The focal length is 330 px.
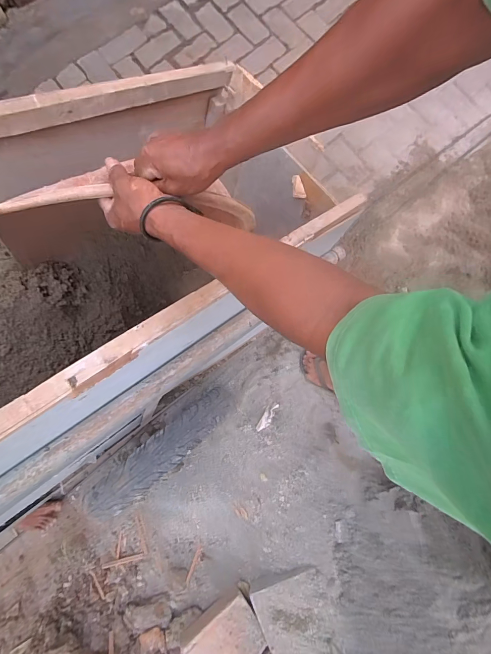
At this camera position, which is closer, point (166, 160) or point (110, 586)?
point (166, 160)

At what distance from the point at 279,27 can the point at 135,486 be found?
5.832ft

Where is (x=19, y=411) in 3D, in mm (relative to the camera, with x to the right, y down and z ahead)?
(-265, 101, 383)

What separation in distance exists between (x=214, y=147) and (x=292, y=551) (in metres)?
0.997

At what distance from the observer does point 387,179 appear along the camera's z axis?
1.333 m

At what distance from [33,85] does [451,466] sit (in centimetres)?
180.9

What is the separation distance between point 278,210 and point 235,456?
0.783 m

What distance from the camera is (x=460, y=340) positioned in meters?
0.177

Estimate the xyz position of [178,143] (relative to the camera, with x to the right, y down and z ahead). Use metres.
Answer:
(-0.074, -0.201, 0.373)

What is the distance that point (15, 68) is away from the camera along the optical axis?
128.0 cm

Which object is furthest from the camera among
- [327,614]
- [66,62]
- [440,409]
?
[66,62]

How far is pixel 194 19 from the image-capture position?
4.634 ft

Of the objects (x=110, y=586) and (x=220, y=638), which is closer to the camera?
(x=220, y=638)

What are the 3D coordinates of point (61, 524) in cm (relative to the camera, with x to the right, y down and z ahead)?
(-62.1, 67.1, 109.2)

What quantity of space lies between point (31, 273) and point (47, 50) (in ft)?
3.962

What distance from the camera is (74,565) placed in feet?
3.420

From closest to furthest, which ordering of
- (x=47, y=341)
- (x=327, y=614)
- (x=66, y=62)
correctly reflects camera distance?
1. (x=47, y=341)
2. (x=327, y=614)
3. (x=66, y=62)

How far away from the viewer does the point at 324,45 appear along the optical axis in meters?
0.292

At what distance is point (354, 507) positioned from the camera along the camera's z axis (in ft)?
2.953

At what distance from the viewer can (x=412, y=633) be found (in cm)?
75.9

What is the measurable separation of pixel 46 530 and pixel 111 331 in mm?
793

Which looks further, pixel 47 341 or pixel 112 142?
pixel 112 142

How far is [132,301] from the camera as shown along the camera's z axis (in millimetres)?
777
